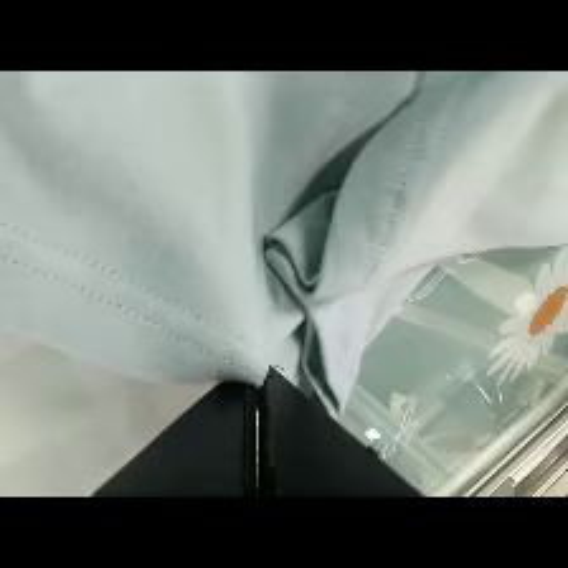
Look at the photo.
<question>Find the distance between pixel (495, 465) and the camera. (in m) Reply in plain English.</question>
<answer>Pixel (495, 465) sits about 0.524 m away.</answer>
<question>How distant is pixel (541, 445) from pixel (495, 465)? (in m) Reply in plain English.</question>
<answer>Straight line: 0.079 m.</answer>
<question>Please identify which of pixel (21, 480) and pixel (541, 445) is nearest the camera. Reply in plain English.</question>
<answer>Pixel (21, 480) is closest.</answer>
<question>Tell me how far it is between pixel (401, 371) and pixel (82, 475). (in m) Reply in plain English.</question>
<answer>~0.180 m</answer>
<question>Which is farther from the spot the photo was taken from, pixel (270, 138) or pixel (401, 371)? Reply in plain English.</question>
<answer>That would be pixel (401, 371).</answer>
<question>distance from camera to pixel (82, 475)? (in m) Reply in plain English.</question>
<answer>The camera is 0.209 m from pixel (82, 475).</answer>
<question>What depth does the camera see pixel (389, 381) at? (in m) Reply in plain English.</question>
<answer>Depth: 0.323 m.</answer>
